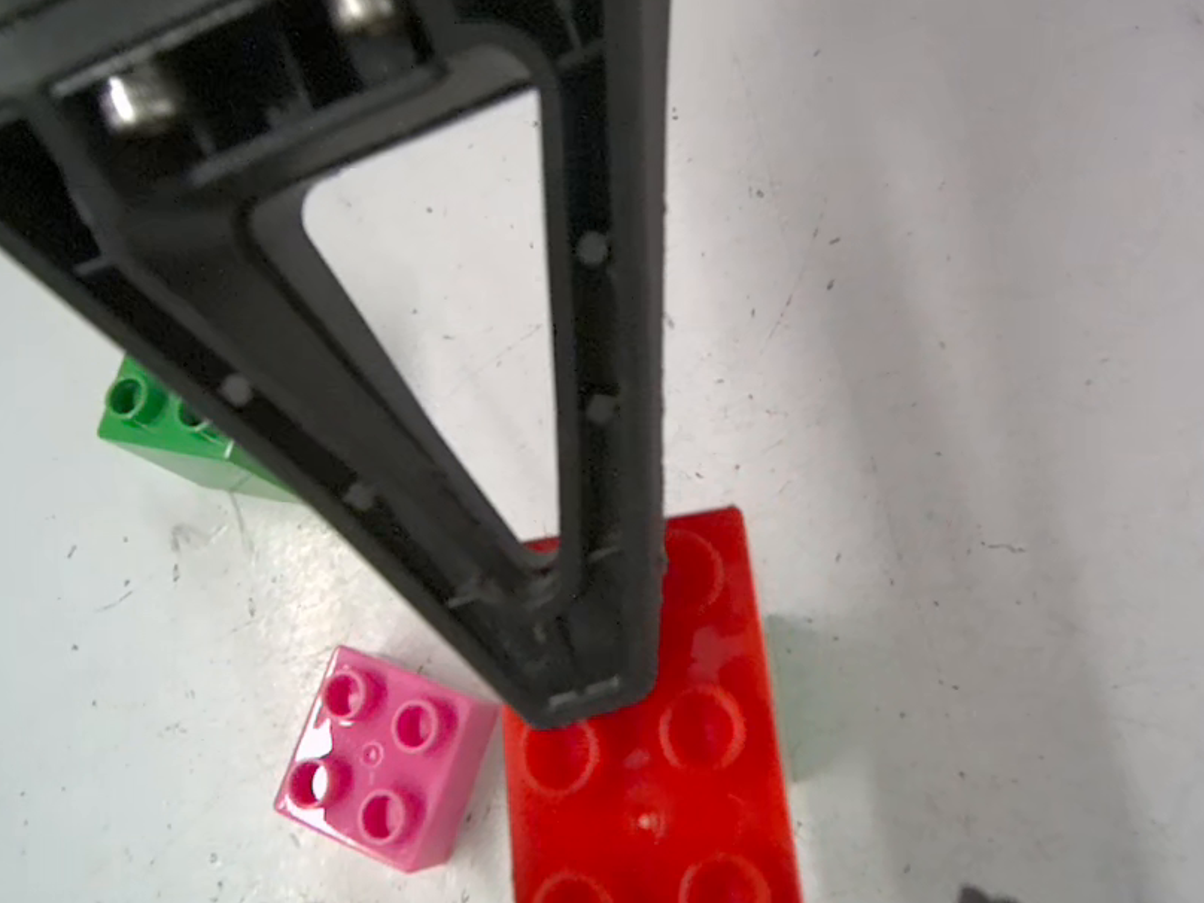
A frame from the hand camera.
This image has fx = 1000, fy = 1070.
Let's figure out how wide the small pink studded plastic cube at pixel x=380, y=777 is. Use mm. Approx. 35 millimeters
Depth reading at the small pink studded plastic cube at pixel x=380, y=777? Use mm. Approx. 194 millimeters
